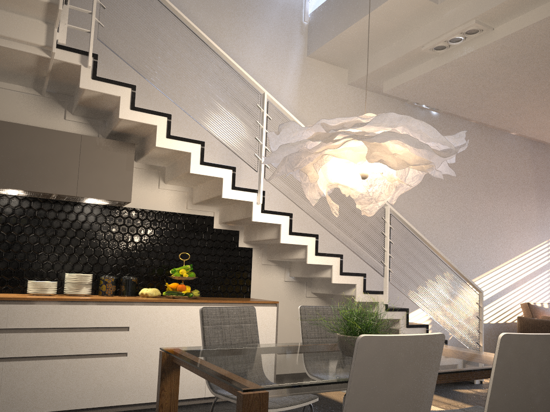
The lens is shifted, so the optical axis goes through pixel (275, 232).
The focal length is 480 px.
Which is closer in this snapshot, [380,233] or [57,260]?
[57,260]

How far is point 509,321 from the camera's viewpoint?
7210 millimetres

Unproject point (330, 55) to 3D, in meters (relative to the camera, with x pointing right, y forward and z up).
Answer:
(0.65, 5.59, 2.08)

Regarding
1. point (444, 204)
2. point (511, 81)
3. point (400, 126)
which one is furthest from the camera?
point (444, 204)

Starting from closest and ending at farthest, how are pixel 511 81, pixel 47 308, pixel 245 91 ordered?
pixel 47 308 → pixel 245 91 → pixel 511 81

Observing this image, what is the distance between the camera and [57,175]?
12.7 ft

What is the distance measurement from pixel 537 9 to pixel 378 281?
10.8ft

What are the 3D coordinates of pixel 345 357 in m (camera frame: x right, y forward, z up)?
(0.36, 2.42, -0.64)

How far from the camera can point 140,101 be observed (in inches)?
182

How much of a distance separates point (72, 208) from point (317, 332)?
245 cm

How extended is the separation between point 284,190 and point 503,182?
4666 millimetres

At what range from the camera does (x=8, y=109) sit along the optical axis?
405cm

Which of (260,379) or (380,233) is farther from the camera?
(380,233)

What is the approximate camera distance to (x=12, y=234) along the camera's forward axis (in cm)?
398

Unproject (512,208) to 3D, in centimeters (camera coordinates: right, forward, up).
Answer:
(370, 742, 37)

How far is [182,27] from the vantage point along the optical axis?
3.87 m

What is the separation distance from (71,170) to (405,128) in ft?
9.16

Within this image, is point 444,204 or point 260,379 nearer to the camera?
point 260,379

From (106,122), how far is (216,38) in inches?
61.3

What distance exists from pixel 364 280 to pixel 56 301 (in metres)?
2.77

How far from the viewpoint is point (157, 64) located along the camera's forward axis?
374 cm

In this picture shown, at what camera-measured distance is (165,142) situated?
3.78 metres

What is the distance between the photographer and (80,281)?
3972 mm
